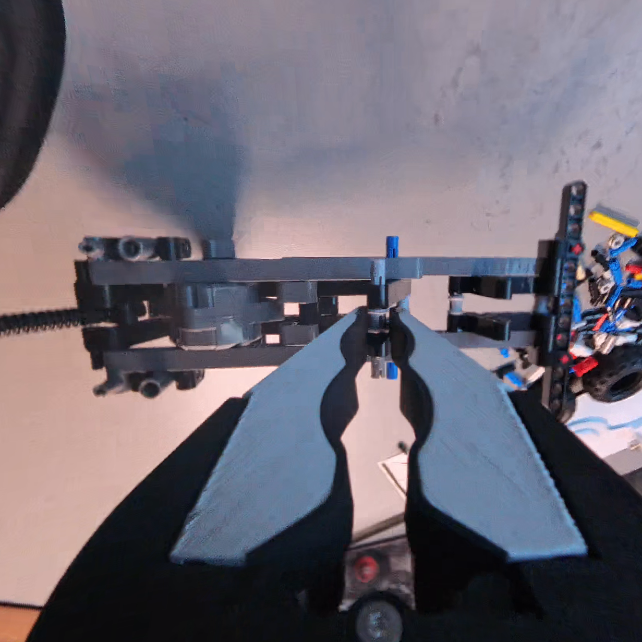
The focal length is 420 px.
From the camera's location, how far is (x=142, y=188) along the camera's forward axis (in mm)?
189

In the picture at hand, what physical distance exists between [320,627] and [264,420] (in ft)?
0.148

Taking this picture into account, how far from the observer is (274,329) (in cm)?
17.4

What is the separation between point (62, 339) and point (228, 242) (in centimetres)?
11.2

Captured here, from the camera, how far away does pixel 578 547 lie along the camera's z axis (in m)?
0.057

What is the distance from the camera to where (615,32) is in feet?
0.548

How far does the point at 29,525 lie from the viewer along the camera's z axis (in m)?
0.341

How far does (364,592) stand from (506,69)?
487mm

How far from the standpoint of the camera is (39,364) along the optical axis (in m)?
0.241

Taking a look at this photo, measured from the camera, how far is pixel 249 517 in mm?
69

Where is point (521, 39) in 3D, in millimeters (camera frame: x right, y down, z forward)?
(81, -110, 166)

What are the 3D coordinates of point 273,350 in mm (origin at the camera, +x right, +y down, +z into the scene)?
(-16, 12, 161)

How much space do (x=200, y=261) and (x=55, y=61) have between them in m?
0.072

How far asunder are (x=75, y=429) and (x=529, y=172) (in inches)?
11.75

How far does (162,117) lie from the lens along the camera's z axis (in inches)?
6.81

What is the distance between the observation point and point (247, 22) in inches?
6.18

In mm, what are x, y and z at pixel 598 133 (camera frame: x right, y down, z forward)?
(135, -90, 193)
